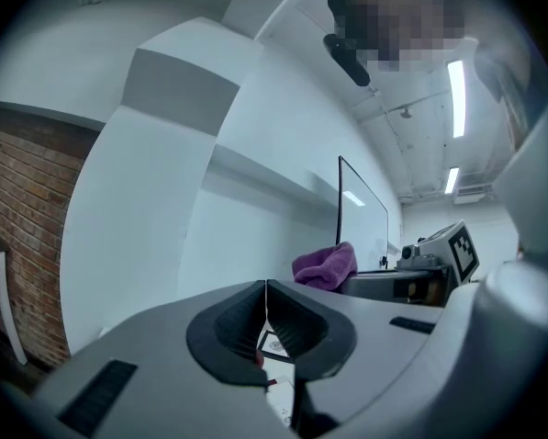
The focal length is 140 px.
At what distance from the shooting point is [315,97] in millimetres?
982

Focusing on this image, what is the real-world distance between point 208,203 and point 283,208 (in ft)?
1.40

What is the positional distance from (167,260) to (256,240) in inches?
17.32

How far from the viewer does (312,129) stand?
858 mm

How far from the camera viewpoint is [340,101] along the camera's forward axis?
138.2 cm

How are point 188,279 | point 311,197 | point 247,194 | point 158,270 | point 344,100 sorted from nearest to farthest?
point 158,270
point 188,279
point 247,194
point 311,197
point 344,100

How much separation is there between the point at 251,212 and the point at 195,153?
39.3cm

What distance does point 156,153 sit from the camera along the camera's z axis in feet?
1.04

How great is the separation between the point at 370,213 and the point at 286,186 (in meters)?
0.72

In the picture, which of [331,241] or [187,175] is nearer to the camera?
[187,175]

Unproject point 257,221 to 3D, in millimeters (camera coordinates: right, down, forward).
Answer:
(-87, 12, 723)

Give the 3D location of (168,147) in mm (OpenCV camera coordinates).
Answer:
(-334, -229, 338)

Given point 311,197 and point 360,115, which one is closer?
point 311,197

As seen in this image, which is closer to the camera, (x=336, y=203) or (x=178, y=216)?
(x=178, y=216)

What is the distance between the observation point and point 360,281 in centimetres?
13.2

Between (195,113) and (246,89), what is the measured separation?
0.41m

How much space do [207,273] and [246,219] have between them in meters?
0.32

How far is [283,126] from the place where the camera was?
0.68m

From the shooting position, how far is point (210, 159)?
0.57 m

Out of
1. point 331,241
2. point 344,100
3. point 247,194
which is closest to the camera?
point 247,194

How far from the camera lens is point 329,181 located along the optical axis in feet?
2.96

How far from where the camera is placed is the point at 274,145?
0.63 meters

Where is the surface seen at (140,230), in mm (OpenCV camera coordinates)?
(-372, 36, 293)
